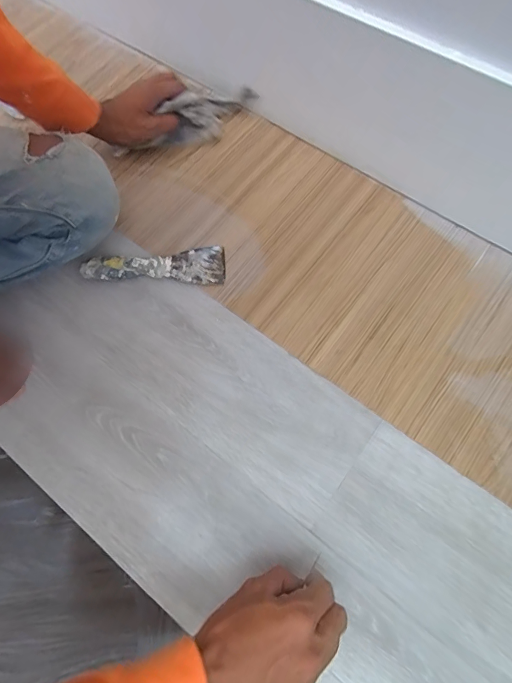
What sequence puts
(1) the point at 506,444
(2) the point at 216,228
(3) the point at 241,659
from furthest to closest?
1. (2) the point at 216,228
2. (1) the point at 506,444
3. (3) the point at 241,659

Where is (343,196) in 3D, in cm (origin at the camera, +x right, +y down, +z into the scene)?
(13.2, -21.9, 54.8)

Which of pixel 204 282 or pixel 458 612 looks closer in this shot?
pixel 458 612

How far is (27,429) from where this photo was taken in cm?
45.1

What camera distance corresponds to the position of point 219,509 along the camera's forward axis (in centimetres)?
41.2

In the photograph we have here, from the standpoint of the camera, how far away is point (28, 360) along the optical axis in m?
0.47

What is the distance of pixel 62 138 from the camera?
43.7cm

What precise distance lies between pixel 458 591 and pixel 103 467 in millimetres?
413

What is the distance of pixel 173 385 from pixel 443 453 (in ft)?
1.10

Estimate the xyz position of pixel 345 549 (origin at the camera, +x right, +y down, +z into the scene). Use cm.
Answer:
(9.7, 22.5, 39.1)

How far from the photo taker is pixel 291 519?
1.332ft

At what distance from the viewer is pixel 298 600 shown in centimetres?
29.2

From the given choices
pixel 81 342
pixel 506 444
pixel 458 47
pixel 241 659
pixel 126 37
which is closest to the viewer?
pixel 241 659

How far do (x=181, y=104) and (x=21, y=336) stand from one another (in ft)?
1.35

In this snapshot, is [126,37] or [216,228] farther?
[126,37]

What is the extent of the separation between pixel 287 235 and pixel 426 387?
0.28 metres

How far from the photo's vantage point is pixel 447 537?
39.4cm

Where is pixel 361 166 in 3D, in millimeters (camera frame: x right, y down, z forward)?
(158, -261, 540)

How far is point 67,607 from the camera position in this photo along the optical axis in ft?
1.26

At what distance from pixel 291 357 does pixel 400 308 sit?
0.16 metres

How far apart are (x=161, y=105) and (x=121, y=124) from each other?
67 millimetres

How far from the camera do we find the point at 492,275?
497 millimetres

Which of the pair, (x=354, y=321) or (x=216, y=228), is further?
(x=216, y=228)
